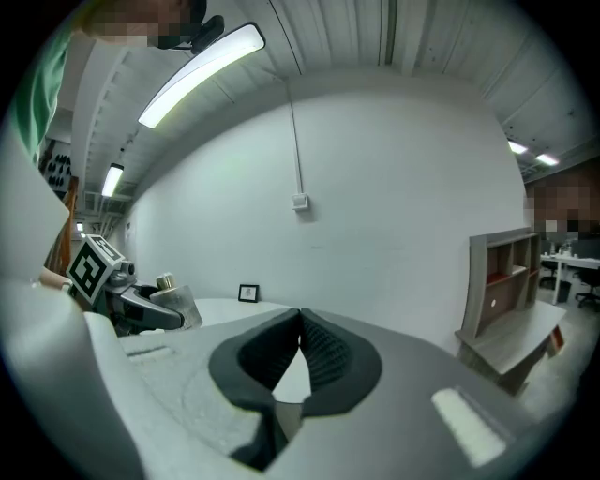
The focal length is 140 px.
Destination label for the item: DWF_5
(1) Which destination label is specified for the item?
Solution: The specified destination label is DWF_5.
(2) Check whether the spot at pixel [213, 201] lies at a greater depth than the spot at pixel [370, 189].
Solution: yes
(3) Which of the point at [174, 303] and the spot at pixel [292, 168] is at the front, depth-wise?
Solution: The point at [174, 303] is nearer.
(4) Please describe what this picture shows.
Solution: A wide-angle view past a pair of dark gripper fingers shows a pale surface against a white wall, with a device bearing a black-and-white marker on the left and a wooden desk with shelves on the right.
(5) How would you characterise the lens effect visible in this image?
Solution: The image shows strong fisheye distortion with dark, rounded corners.
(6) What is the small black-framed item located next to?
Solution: The white wall
